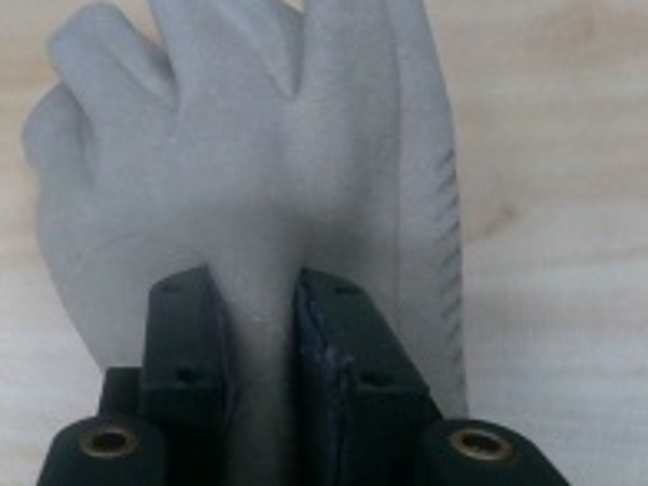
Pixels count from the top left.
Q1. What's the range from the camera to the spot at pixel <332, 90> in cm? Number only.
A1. 12.6

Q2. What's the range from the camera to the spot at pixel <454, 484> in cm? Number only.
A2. 6.7

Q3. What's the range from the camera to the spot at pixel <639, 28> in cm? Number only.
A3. 23.3

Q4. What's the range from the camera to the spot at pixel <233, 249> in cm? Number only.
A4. 11.0

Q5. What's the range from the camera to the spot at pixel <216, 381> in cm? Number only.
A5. 7.5

